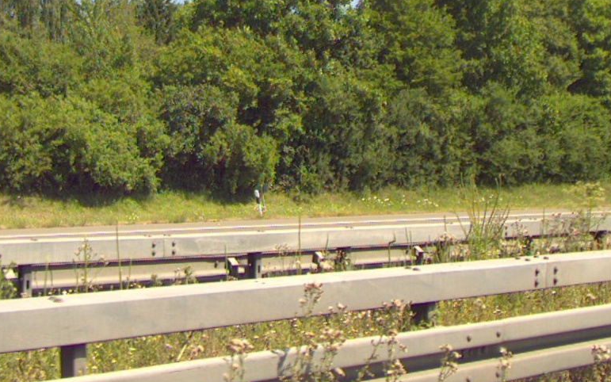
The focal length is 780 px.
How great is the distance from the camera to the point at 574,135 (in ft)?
161

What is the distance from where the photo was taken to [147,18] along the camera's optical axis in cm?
6137

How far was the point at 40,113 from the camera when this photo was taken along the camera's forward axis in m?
27.3

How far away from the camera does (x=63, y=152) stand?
88.3 ft

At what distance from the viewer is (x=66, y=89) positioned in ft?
99.1

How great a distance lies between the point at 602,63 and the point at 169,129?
1266 inches

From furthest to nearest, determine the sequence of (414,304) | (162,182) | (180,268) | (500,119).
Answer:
(500,119)
(162,182)
(180,268)
(414,304)

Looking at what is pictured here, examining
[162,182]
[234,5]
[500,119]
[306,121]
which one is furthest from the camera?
[500,119]

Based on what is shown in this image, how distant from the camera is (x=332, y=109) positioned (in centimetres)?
3622

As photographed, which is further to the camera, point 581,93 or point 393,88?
point 581,93

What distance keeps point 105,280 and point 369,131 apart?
3299 centimetres

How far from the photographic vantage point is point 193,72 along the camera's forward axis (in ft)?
114

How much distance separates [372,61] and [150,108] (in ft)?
43.3

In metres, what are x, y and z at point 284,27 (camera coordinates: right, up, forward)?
(-1.06, 7.71, 38.52)

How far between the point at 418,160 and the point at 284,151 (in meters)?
9.08

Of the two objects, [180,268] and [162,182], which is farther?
[162,182]

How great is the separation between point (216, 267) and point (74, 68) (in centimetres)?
2772

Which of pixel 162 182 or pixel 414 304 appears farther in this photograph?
pixel 162 182

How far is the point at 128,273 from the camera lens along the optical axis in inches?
217

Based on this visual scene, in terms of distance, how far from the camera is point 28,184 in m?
27.0

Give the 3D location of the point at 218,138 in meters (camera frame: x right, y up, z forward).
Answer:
(-3.46, 1.99, 31.04)

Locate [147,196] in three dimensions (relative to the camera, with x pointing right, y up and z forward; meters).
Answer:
(-6.11, -0.24, 29.74)

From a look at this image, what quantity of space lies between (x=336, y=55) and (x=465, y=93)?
6.96m
